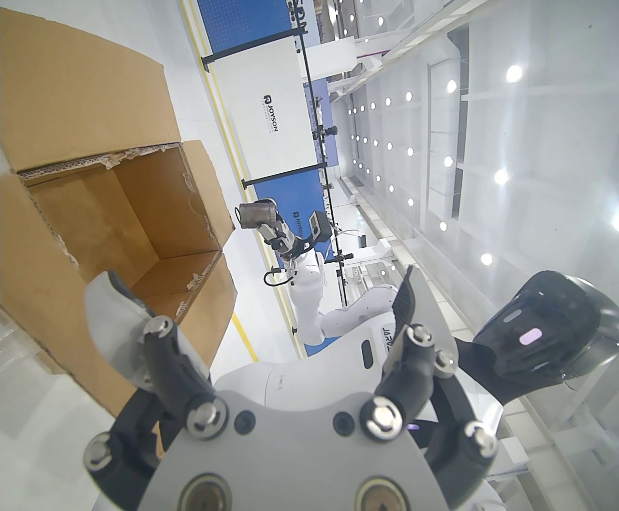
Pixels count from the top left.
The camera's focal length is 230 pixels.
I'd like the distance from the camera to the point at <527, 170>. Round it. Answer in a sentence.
The range from the camera to the point at <527, 170> is 3.6 meters.
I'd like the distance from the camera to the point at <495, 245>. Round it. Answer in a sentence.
The range from the camera to the point at <495, 245> is 4.4 meters.
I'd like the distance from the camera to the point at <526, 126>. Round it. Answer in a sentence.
The range from the camera to the point at <526, 126> is 3.5 meters.
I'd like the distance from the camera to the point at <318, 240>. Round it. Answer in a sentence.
The range from the camera to the point at <318, 240> is 0.5 meters.
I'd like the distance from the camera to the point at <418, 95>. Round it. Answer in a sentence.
The range from the camera to the point at <418, 95> is 5.6 meters.
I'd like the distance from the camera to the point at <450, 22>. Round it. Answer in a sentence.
The range from the camera to the point at <450, 22> is 3.8 meters.
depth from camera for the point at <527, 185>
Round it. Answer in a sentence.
From the lens, the point at <527, 185> is about 3.7 meters away.
